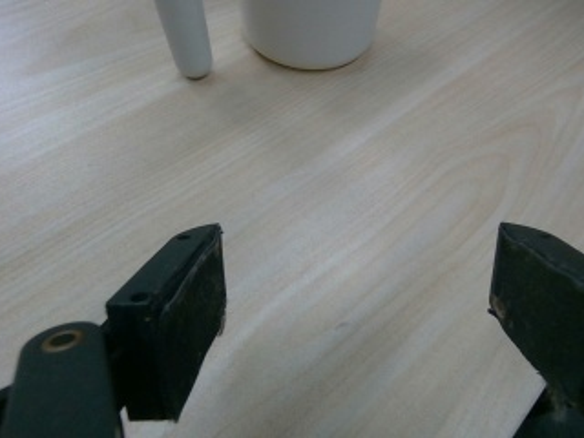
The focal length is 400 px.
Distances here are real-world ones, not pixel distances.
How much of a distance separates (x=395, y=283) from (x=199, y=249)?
79 millimetres

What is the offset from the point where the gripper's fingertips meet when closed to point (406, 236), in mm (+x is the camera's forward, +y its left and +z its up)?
(38, -24, 1)

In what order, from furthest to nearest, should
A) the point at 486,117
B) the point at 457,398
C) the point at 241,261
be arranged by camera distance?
the point at 486,117
the point at 241,261
the point at 457,398

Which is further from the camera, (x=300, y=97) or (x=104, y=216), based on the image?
(x=300, y=97)

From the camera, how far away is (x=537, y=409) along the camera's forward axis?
4.68 inches

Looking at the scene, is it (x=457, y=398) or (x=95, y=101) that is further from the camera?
(x=95, y=101)

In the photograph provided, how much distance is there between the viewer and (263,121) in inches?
7.16

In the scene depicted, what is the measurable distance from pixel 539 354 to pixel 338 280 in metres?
0.073

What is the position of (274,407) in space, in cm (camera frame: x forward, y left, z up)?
(11.8, 0.5, -5.6)

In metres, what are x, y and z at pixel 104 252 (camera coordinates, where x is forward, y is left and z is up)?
(0.146, 0.066, -0.012)

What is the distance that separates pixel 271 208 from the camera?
0.156 meters

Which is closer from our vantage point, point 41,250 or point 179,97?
point 41,250

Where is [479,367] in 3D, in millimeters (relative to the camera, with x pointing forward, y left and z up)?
(123, -61, -48)

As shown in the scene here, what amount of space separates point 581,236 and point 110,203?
0.187 metres

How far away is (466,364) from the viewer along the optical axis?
0.124m

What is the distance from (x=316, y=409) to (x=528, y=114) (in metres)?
0.171

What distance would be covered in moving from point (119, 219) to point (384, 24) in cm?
17.9

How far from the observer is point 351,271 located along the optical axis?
0.142m

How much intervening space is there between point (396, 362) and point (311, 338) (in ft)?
0.094

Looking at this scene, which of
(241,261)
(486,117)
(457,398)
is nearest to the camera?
(457,398)

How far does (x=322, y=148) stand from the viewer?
0.569ft

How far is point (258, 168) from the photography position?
167mm

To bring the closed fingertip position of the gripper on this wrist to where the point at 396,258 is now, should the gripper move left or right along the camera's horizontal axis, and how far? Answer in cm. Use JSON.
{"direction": "right", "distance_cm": 1.9}

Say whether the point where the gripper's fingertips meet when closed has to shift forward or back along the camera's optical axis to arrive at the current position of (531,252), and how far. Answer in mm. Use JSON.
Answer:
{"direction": "back", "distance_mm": 36}

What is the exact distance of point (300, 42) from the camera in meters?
0.187

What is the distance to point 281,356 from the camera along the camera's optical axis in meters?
0.126

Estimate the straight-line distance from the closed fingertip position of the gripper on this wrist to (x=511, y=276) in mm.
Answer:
41
